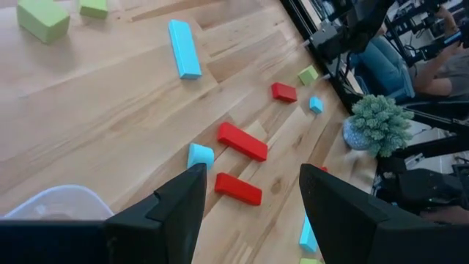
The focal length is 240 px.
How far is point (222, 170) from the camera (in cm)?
34.3
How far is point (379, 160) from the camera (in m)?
0.703
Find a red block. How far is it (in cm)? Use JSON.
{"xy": [230, 186], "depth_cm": 32.6}
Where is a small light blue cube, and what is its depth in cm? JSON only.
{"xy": [201, 152], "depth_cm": 31.3}
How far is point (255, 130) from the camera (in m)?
0.413
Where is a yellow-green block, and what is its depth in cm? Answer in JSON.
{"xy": [42, 17], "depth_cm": 22.9}
